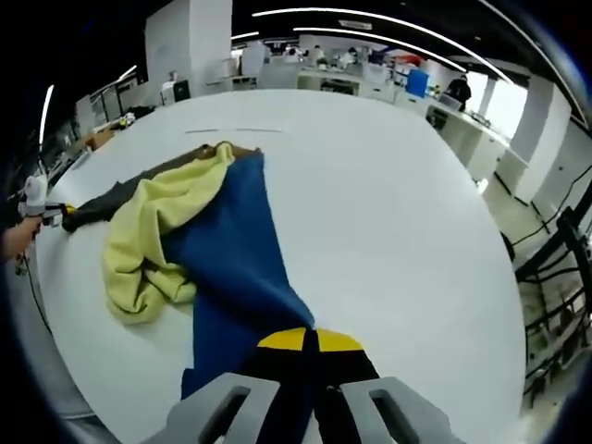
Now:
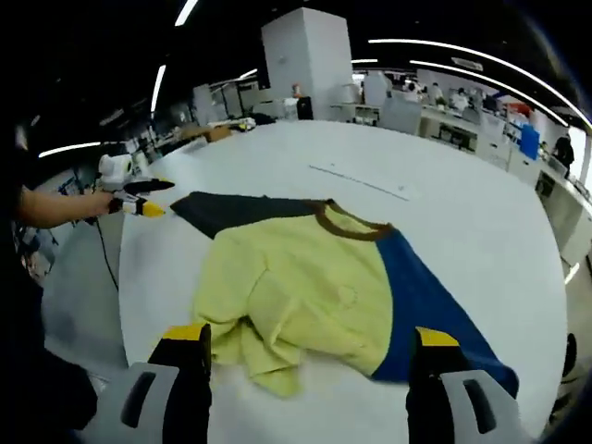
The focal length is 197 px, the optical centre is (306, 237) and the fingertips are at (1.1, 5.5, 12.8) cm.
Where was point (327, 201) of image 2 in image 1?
[203, 146]
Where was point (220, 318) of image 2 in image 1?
[130, 267]
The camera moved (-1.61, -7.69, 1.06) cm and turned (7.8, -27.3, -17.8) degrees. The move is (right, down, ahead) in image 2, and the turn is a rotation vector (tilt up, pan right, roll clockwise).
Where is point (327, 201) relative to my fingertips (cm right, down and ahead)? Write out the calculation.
Same point in image 1: (203, 146)
Lens distortion: too large to triangulate
Depth by eye ≈ 35.5 cm
Right of the camera ≈ 4.0 cm
Down from the camera ≈ -6.8 cm
From the fingertips = (right, down, depth) − fingertips = (4.0, -6.8, 35.5) − (1.1, 5.5, 12.8) = (2.9, -12.3, 22.7) cm
If I closed now, would that point be between the fingertips? no
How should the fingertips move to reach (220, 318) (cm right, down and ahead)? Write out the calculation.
Same point in image 1: (130, 267)
Lens distortion: too large to triangulate
Depth by eye ≈ 17.1 cm
Right of the camera ≈ -8.5 cm
Down from the camera ≈ 8.0 cm
From the fingertips = (right, down, depth) − fingertips = (-8.5, 8.0, 17.1) − (1.1, 5.5, 12.8) = (-9.6, 2.5, 4.3) cm
If I closed now, would that point be between the fingertips? no
